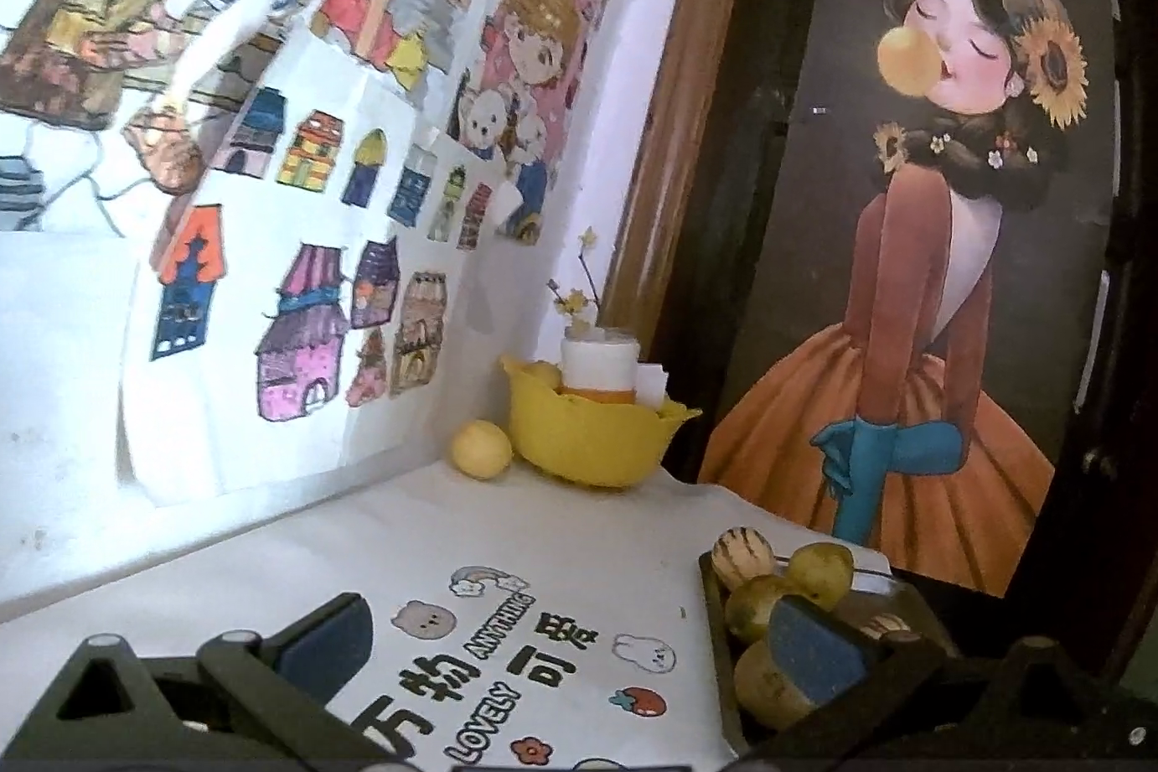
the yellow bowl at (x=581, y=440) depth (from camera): 24.1 inches
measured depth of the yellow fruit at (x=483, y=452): 22.9 inches
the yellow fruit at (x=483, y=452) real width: 2.3 inches
